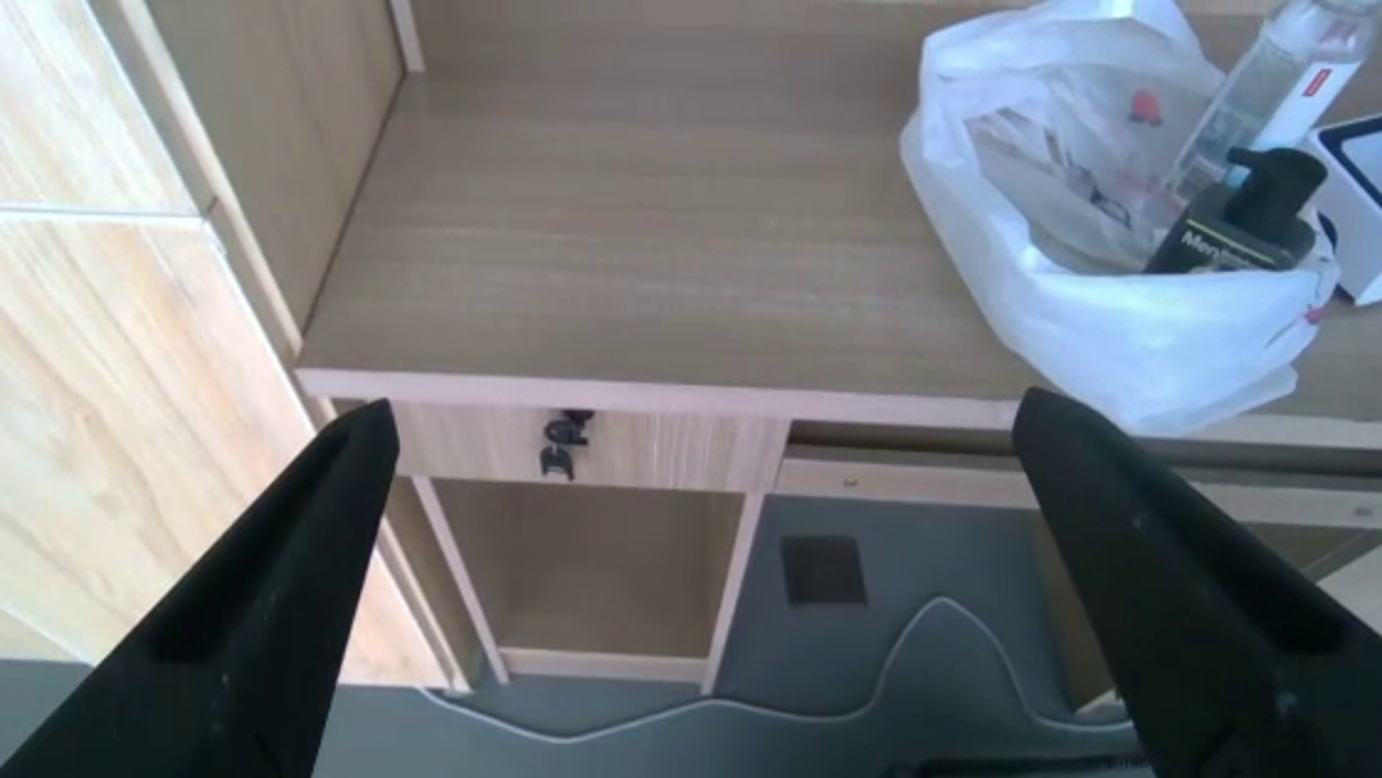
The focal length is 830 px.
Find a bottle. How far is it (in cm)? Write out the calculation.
Location: (1294, 72)
Endpoints: (1237, 66), (1313, 124)
Apparent size = √((1313 - 1237)² + (124 - 66)²) = 96 px
Actual size ≈ 5.5 cm
Distance = focal length × actual size / apparent size = 830 × 5.5 / 96 = 47.6 cm
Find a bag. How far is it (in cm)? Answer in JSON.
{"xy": [1067, 82], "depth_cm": 60.6}
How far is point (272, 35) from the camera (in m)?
0.466
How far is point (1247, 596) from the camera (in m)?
0.088
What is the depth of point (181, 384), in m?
0.538
